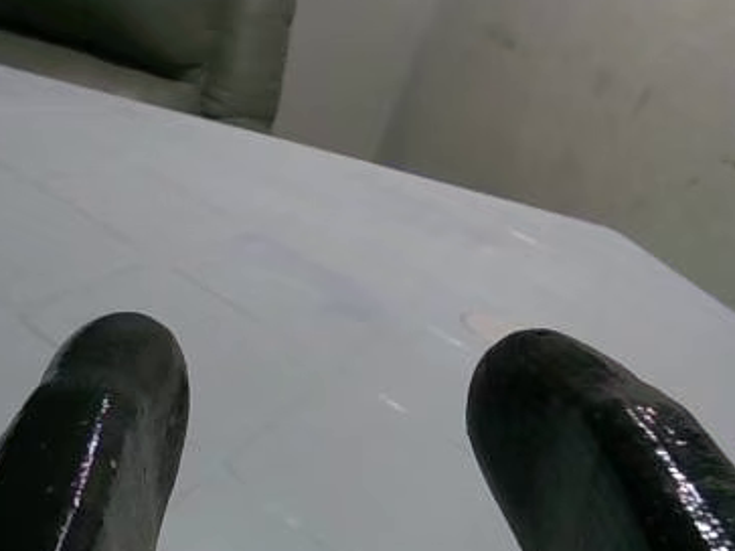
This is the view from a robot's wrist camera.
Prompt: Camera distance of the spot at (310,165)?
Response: It's roughly 767 mm from the lens.

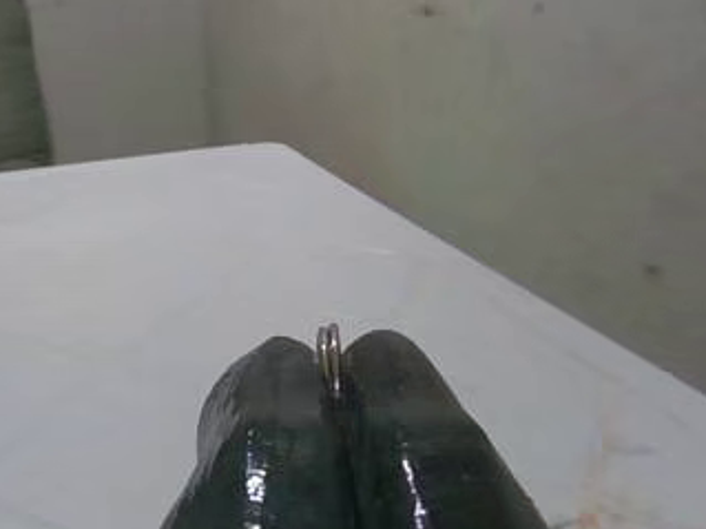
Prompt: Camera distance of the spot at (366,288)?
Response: It's roughly 538 mm from the lens.

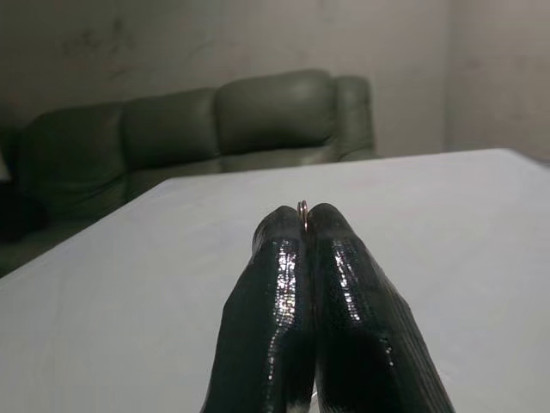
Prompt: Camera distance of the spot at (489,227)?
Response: It's roughly 411 mm from the lens.

